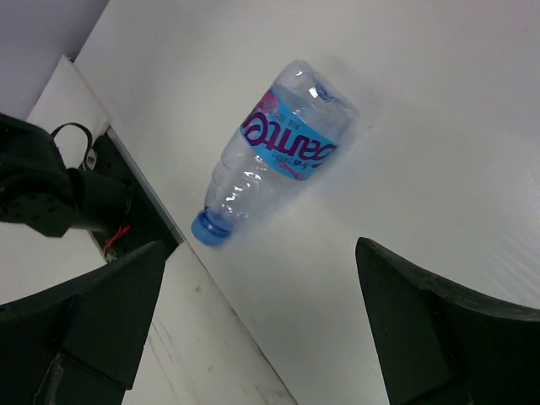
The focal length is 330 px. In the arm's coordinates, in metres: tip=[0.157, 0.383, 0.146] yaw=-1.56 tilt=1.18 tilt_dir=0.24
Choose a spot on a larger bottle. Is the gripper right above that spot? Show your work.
Larger bottle: pixel (299, 121)
Spot straight below the gripper: (343, 263)
Error right in the image ≈ -0.003 m
Error up in the image ≈ 0.088 m
Image right, in the arm's axes = (cos(yaw), sin(yaw)) = (cos(-1.56), sin(-1.56)) = (0.011, -1.000)
Image up, in the arm's axes = (-sin(yaw), cos(yaw)) = (1.000, 0.011)
Move = error right × image right + error up × image up = -0.003 × (0.011, -1.000) + 0.088 × (1.000, 0.011) = (0.088, 0.004) m
Target = tip + move = (0.157, 0.383) + (0.088, 0.004) = (0.245, 0.387) m
Length of the move = √(0.088² + 0.004²) = 0.088 m
Lined up (within 0.02 m)? 0.088 ≥ 0.02, so no
